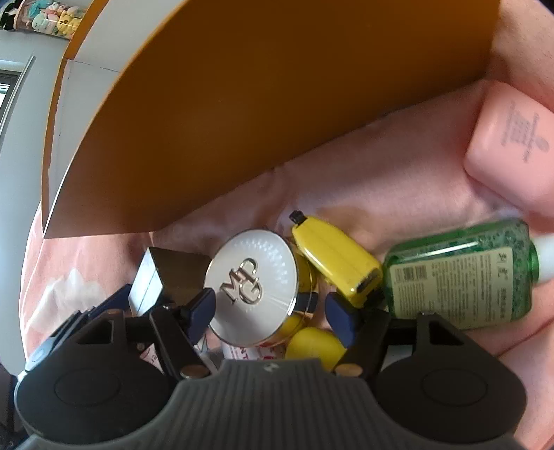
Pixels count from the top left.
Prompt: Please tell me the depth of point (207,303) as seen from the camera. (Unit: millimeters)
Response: 125

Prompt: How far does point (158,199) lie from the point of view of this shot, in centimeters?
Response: 16.1

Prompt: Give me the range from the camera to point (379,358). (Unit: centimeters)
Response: 6.6

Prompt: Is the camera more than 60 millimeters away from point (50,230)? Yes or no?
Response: yes

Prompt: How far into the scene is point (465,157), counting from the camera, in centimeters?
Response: 9.3

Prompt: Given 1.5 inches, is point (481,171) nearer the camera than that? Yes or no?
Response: no

